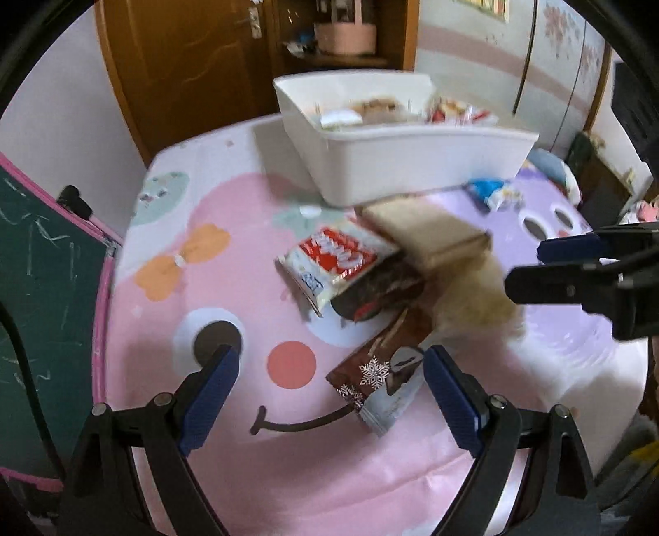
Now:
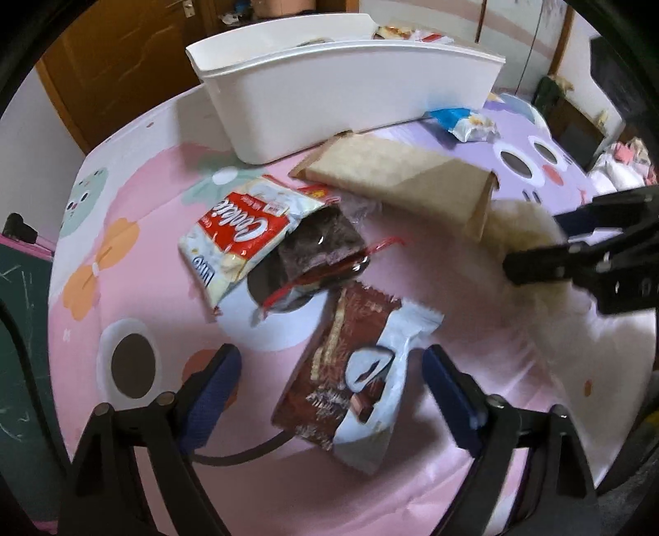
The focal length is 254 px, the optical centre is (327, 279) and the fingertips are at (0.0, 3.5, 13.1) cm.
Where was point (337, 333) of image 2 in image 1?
[394, 331]
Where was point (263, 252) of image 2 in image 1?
[358, 277]
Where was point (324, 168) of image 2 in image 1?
[388, 221]
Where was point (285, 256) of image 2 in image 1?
[368, 281]
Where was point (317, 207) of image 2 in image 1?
[394, 250]
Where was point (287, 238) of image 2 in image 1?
[373, 269]
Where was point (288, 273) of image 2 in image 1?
[369, 292]
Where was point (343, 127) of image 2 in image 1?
[406, 189]
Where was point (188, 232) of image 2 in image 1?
[290, 252]
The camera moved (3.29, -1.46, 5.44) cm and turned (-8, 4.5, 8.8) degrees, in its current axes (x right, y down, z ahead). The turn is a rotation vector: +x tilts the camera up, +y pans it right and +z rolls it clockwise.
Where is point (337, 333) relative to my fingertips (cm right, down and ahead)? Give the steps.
Match in image 1: (394, 331)
Lens distortion: too large to triangulate
Depth by eye ≈ 11.2 cm
Right of the camera = (x - centre x) · depth / focal length = (337 - 327) · 11.2 / 254 = 0.4 cm
Down from the camera = (y - centre y) · depth / focal length = (333 - 279) · 11.2 / 254 = 2.4 cm
Offset = (right, down, depth) - fingertips = (0.4, 2.4, 11.2) - (0.0, 3.5, 13.1) = (0.4, -1.1, -1.9) cm
Between the fingers? maybe
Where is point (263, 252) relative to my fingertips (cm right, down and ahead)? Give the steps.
Match in image 1: (358, 277)
Lens distortion: small
Corrected for the turn = (358, 277) rotated by (8, -4.5, -8.8) degrees = (335, 238)
Shift in x = 335 - 263 = 72 px
Pixels from centre = 335 - 327 = 8 px
Depth = (focal length · move right - pixels from centre · move ahead) / shift = (254 · 3.29 - 8 · 5.44) / 72 = (835.66 - 43.52) / 72 = 792.14 / 72 = 11.0 cm
Right of the camera = (x - centre x) · depth / focal length = (263 - 327) · 11.0 / 254 = -2.8 cm
Down from the camera = (y - centre y) · depth / focal length = (252 - 279) · 11.0 / 254 = -1.2 cm
Offset = (right, down, depth) - fingertips = (-2.8, -1.2, 11.0) - (0.0, 3.5, 13.1) = (-2.8, -4.7, -2.1) cm
Between the fingers? no
